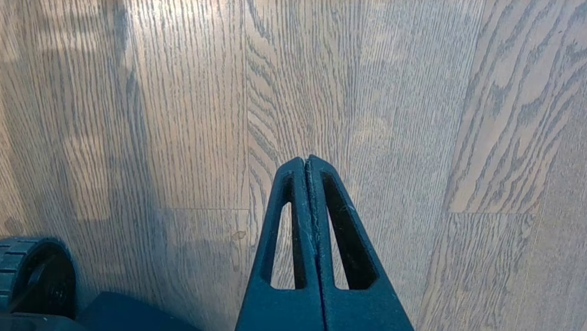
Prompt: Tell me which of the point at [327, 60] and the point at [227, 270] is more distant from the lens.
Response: The point at [227, 270]

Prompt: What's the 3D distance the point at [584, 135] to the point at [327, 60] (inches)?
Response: 12.5 inches

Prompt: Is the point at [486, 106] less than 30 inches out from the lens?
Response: Yep

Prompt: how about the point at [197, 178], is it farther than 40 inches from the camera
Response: Nope

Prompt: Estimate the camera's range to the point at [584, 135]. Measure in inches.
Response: 18.3 inches

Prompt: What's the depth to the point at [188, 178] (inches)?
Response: 18.8 inches

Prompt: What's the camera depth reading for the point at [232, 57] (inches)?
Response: 16.7 inches

